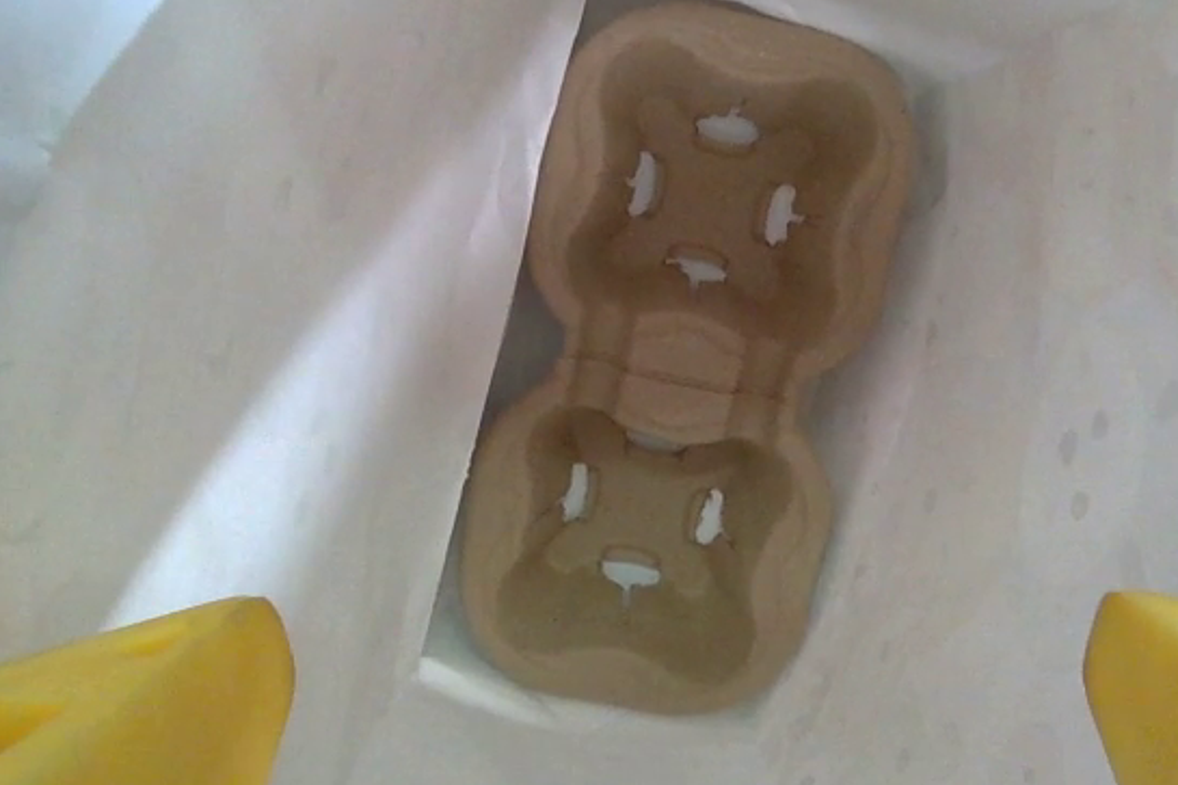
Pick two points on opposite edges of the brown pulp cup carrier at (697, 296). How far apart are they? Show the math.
Actual span ≈ 21.5 cm
Edges: (604, 702), (762, 17)
Span in pixels = √((762 − 604)² + (702 − 17)²) = 703 px
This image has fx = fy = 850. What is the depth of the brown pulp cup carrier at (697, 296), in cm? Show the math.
Depth = focal length × actual span ÷ span in pixels = 850 × 21.5 ÷ 703 = 26.0 cm
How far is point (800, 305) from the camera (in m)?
0.269
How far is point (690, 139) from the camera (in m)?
0.285
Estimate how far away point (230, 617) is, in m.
0.085
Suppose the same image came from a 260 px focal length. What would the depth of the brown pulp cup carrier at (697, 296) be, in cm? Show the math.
Depth = focal length × actual span ÷ span in pixels = 260 × 21.5 ÷ 703 = 8.0 cm
